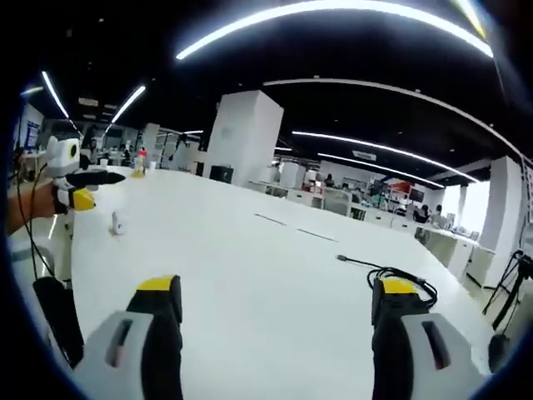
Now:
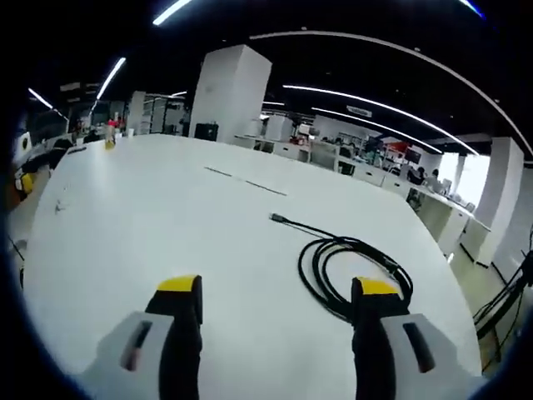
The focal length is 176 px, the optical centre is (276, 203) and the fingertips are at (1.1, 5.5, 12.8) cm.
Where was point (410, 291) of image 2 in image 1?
[434, 300]
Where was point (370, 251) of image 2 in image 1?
[403, 274]
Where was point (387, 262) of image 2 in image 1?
[417, 279]
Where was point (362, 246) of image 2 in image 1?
[398, 271]
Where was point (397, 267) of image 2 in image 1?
[424, 282]
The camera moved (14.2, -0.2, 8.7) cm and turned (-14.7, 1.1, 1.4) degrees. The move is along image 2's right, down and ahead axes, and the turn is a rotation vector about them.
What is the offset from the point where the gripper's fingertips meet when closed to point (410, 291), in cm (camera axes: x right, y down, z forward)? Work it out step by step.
In image 1: (434, 300)
Lens distortion: too large to triangulate
Estimated depth ≈ 16.6 cm
Right of the camera ≈ 18.6 cm
Down from the camera ≈ 12.1 cm
Offset = (right, down, depth) - fingertips = (18.6, 12.1, 16.6) - (1.1, 5.5, 12.8) = (17.5, 6.6, 3.8) cm
Between the fingers? no
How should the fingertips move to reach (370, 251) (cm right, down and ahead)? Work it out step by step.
In image 1: (403, 274)
Lens distortion: too large to triangulate
Estimated depth ≈ 24.8 cm
Right of the camera ≈ 15.2 cm
Down from the camera ≈ 7.7 cm
Offset = (right, down, depth) - fingertips = (15.2, 7.7, 24.8) - (1.1, 5.5, 12.8) = (14.1, 2.2, 12.0) cm
Between the fingers? no
